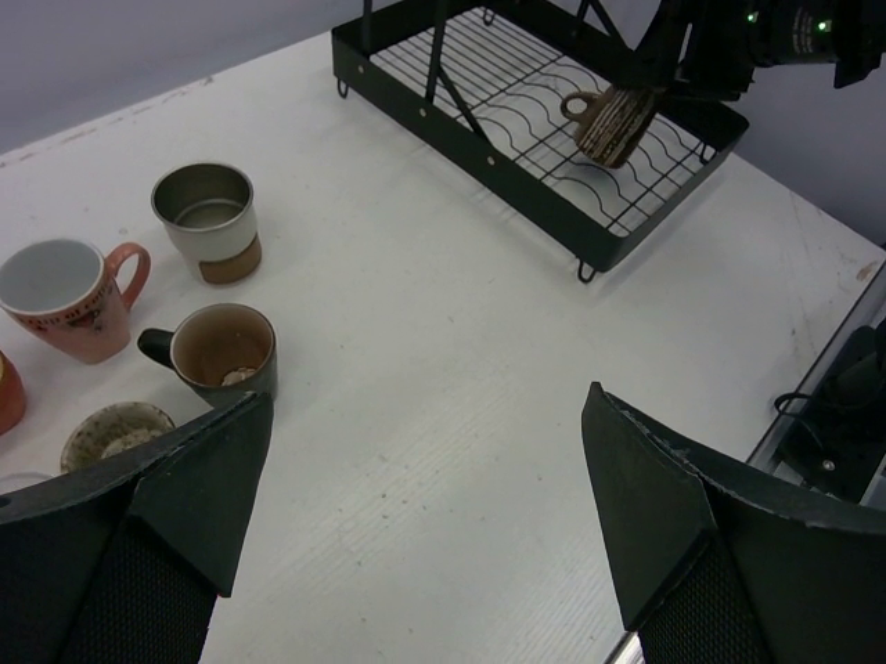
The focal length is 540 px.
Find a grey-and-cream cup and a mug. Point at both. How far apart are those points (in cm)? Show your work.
Grey-and-cream cup: pixel (201, 201), depth ≈ 47.0 cm
Mug: pixel (60, 289), depth ≈ 37.6 cm
Offset across the image ≈ 10.3 cm
Depth offset = 47.0 - 37.6 = 9.4 cm
Straight-line distance = sqrt(offset across the image^2 + depth offset^2) = sqrt(10.3^2 + 9.4^2) = 13.9 cm
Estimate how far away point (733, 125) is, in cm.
60.5
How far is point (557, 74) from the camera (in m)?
0.702
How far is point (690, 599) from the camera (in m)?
0.090
